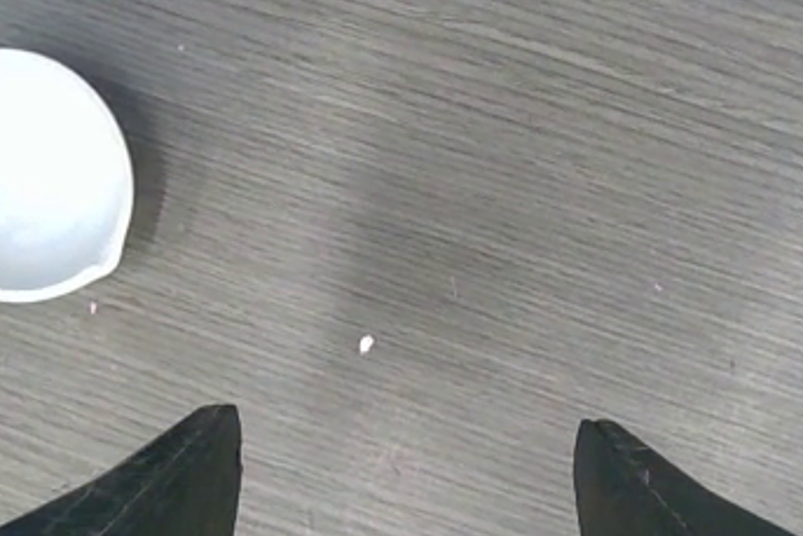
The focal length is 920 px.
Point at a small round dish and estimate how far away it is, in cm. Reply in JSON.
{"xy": [12, 186], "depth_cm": 25.0}
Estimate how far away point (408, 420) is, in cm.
26.2
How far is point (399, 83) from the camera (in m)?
0.247
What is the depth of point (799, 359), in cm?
24.8
